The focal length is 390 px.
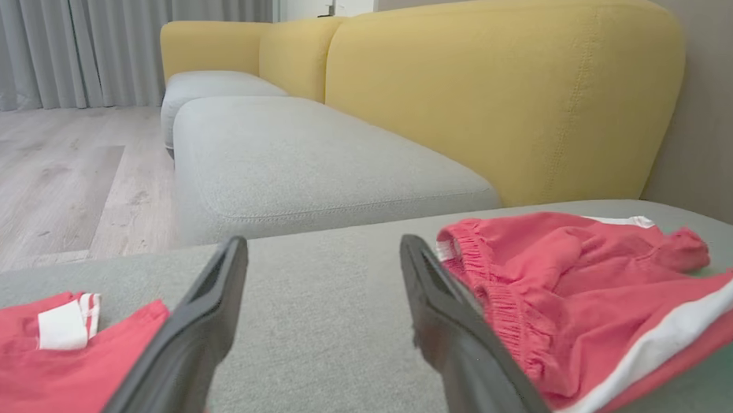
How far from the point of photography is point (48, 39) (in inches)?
103.28

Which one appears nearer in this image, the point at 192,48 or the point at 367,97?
the point at 367,97

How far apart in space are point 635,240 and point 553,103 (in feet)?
1.198

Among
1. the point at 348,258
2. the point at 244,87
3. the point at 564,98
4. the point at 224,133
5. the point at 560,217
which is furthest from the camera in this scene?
the point at 244,87

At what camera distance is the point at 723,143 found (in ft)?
2.481

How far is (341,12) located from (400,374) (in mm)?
2199

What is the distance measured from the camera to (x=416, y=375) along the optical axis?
231 mm

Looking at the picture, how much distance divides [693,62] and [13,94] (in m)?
3.858

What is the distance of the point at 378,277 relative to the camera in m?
0.330

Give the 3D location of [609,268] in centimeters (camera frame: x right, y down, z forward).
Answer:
(19.3, 5.0, 32.3)

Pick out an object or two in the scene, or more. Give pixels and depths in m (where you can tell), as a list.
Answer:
- yellow backrest [503,85]: 0.789 m
- shorts [560,290]

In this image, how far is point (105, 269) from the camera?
0.312 m

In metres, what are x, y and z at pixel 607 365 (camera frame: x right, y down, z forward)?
(0.136, 0.090, 0.226)

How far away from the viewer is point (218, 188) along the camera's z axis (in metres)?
0.596

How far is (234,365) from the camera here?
0.223 meters

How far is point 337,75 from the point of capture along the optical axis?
148.7 centimetres

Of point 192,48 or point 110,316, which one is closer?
point 110,316

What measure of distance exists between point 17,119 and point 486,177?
313.7 cm
